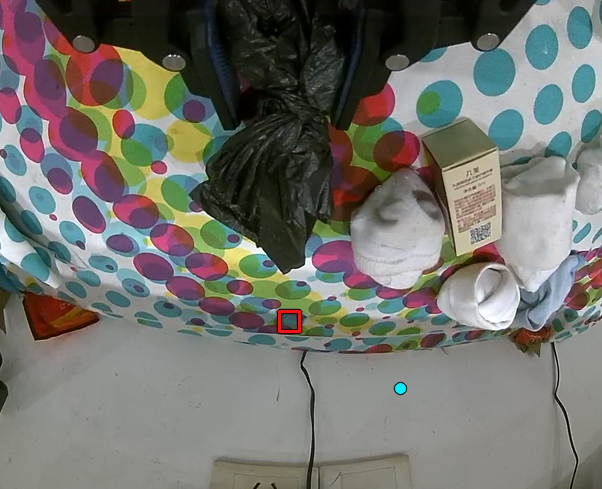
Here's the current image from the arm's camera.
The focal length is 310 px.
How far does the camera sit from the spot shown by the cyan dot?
28 centimetres
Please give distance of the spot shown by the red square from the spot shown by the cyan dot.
14 centimetres
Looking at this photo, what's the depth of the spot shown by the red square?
25 centimetres
